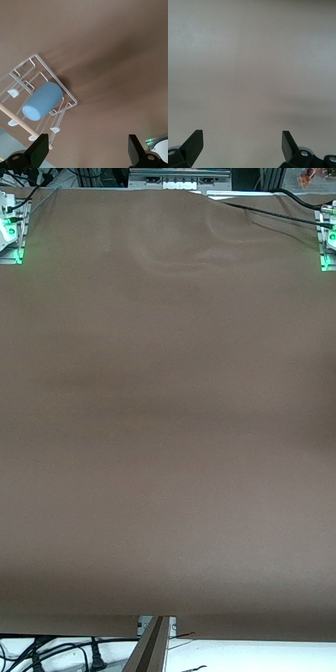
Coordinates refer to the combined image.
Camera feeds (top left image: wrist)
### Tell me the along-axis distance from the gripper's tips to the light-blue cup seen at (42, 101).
21.1 centimetres

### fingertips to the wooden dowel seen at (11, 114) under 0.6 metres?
yes

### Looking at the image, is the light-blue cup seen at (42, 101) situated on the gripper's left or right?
left

